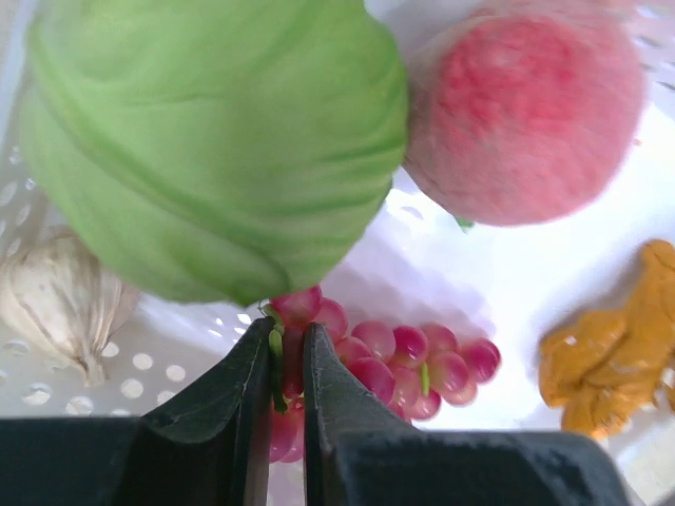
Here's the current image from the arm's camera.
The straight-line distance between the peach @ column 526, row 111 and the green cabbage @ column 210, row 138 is 0.078 m.
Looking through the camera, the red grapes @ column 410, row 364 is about 0.203 m away.
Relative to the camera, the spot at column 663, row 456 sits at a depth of 0.201 m.
